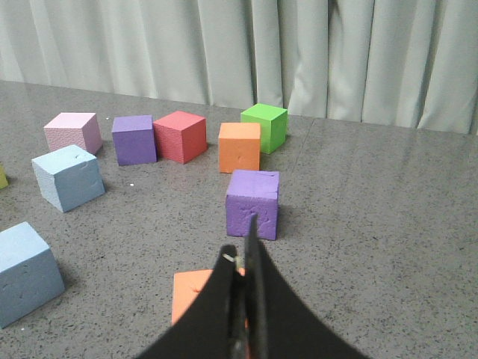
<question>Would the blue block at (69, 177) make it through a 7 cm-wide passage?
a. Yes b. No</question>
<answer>b. No</answer>
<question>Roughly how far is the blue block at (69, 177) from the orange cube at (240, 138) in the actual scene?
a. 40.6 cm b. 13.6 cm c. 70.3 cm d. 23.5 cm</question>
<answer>d. 23.5 cm</answer>
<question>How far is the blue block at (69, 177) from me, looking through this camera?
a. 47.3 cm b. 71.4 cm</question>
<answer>a. 47.3 cm</answer>
